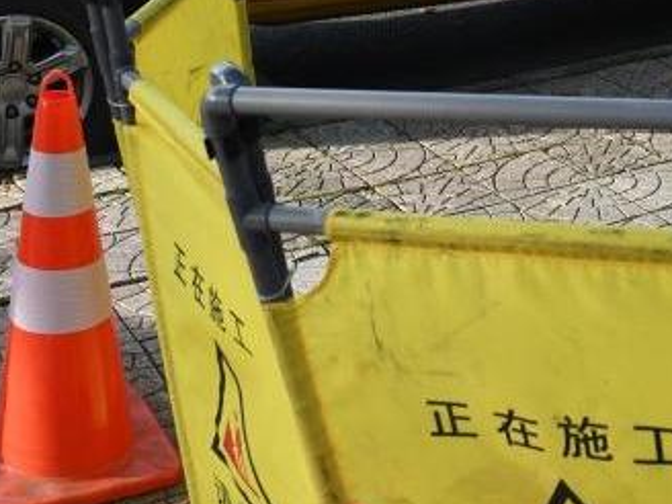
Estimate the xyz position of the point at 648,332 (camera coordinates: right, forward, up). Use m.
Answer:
(0.38, 1.82, -0.10)

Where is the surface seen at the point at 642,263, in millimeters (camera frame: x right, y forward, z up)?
(356, 1754, -15)

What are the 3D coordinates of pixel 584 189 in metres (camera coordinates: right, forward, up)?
(0.78, 4.74, 0.19)

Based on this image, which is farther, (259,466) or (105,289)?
(105,289)

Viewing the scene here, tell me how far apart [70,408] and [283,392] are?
121 cm

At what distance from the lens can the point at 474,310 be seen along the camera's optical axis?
193cm

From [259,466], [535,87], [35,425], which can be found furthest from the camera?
[535,87]

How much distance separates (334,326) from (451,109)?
38 centimetres

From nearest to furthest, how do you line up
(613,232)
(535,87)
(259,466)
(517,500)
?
(613,232) < (517,500) < (259,466) < (535,87)

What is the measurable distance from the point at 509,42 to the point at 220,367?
427cm

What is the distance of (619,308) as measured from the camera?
1814mm

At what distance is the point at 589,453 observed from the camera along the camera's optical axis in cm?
198

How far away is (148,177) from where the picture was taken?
2582mm

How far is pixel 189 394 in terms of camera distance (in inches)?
111

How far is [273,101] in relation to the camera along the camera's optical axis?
6.24 ft

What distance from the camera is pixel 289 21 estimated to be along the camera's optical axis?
559 cm

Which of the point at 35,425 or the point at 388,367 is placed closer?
the point at 388,367

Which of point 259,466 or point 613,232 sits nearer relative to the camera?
point 613,232

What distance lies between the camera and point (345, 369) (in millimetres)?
2104

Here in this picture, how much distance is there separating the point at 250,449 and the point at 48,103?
98cm

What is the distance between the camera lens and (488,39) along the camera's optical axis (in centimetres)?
664

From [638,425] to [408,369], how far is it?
319 mm

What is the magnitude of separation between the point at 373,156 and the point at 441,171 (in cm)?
27
